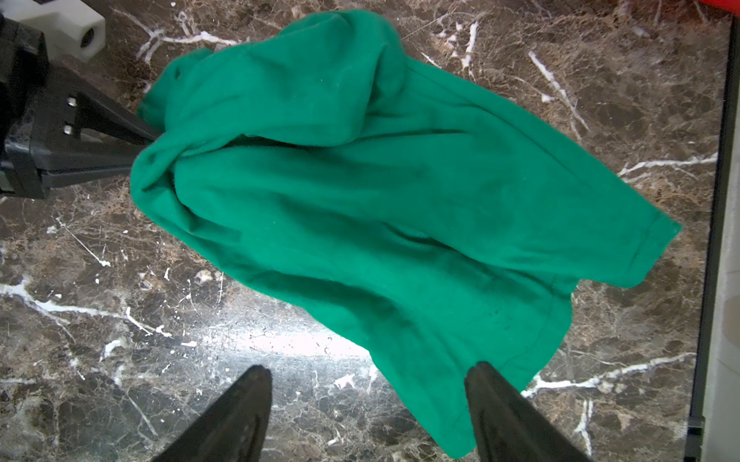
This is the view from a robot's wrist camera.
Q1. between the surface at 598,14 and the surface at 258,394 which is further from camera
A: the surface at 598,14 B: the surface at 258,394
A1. A

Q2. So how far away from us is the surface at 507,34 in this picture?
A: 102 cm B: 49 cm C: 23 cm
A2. C

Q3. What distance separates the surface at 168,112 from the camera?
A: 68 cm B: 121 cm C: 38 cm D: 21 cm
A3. D

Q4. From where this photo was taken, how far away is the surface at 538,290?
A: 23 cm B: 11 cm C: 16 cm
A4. A

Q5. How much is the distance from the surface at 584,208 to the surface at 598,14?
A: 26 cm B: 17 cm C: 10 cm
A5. B

